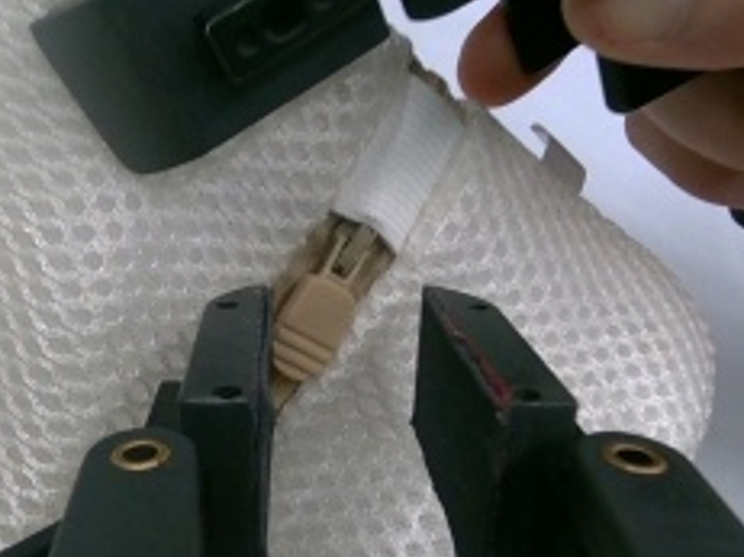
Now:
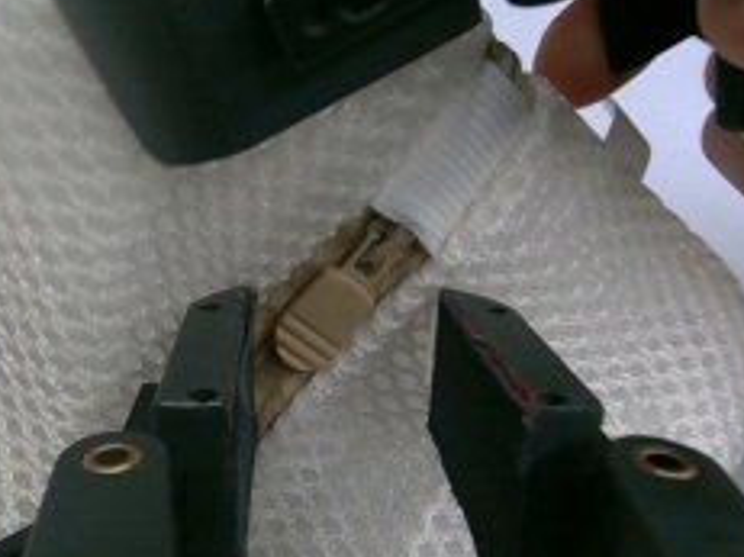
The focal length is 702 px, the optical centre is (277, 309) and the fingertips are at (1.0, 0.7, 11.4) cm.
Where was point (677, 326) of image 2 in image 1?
[631, 314]
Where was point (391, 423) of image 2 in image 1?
[375, 427]
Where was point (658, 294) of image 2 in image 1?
[609, 284]
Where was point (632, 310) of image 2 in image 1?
[589, 298]
